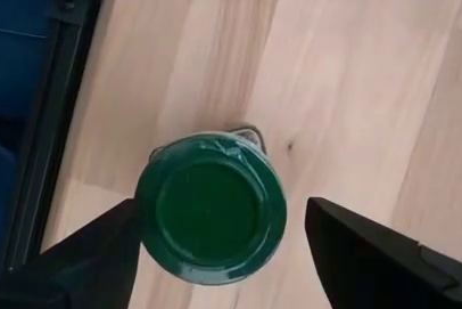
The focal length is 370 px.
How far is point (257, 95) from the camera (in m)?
0.208
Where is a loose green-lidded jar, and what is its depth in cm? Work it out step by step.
Location: (211, 211)
Edges: (199, 132), (223, 284)
Size in the image = sqrt((223 - 199)^2 + (284 - 132)^2) = 154 px
Physical size: about 4.3 cm
Distance = focal length * physical size / size in the image = 370 * 4.3 / 154 = 10.3 cm
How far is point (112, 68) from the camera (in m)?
0.214
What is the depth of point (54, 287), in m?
0.058
